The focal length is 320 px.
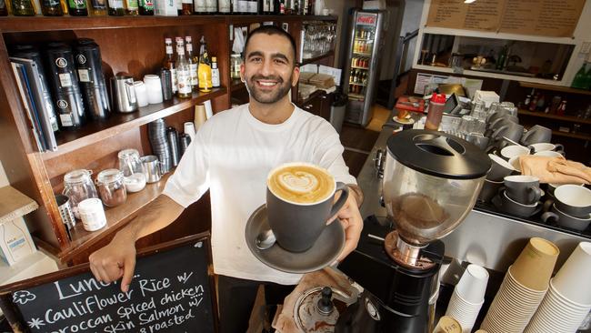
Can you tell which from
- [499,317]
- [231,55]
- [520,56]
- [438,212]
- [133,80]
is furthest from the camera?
[520,56]

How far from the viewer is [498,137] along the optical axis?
2176 mm

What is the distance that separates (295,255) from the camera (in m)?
0.79

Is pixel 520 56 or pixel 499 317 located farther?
pixel 520 56

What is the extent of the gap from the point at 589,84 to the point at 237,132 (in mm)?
5302

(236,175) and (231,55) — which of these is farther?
(231,55)

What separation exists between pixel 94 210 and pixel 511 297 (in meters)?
1.72

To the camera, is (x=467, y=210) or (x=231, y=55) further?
(x=231, y=55)

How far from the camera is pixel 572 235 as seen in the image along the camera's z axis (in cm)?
134

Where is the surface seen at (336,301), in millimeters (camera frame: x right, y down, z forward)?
(140, 458, 1103)

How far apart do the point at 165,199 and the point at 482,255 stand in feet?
4.75

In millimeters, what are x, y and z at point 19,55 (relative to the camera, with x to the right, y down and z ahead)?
(-979, -395, 1152)

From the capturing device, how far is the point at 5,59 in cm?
101

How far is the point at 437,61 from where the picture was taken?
549 cm

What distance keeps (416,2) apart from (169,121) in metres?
8.29

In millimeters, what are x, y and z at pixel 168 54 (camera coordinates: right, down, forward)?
(-770, -681, 1972)

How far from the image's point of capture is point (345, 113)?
623 centimetres

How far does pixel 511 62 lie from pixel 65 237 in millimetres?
6412

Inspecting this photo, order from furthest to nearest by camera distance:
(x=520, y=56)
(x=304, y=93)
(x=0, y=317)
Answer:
(x=520, y=56) > (x=304, y=93) > (x=0, y=317)

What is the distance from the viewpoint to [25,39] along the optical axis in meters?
1.33

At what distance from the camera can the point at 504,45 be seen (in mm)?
5281

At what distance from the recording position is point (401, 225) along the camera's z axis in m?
0.86

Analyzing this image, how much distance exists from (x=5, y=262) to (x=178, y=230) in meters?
0.96
